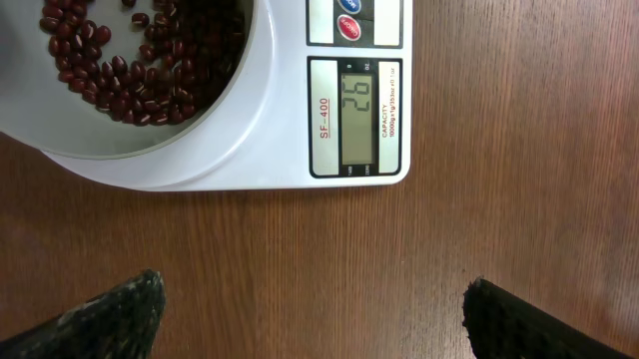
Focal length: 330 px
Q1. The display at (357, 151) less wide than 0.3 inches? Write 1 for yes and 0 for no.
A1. 0

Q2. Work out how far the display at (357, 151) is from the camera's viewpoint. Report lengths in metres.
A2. 0.192 metres

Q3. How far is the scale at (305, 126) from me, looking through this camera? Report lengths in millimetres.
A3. 185 millimetres

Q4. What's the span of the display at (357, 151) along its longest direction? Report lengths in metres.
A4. 0.052 metres

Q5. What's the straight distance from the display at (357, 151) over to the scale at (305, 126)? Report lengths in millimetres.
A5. 34 millimetres

